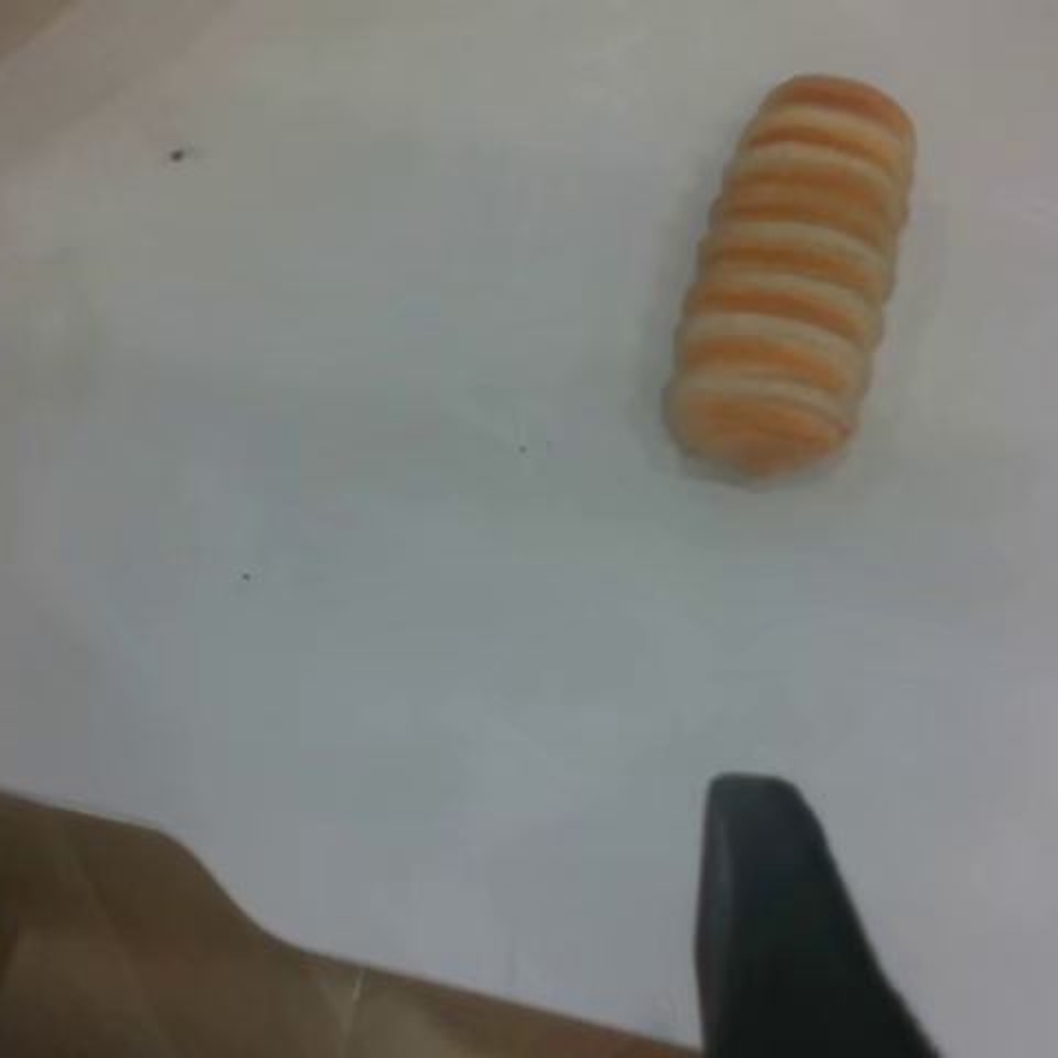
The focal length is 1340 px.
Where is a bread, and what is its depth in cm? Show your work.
Pixel: (792, 300)
Endpoints: (742, 475), (845, 78)
Apparent size = √((845 - 742)² + (475 - 78)²) = 410 px
Physical size ≈ 14.2 cm
Distance = focal length · physical size / apparent size = 1340 · 14.2 / 410 = 46.4 cm
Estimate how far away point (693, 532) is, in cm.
44.1
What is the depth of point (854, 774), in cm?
41.2
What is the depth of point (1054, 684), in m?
0.42
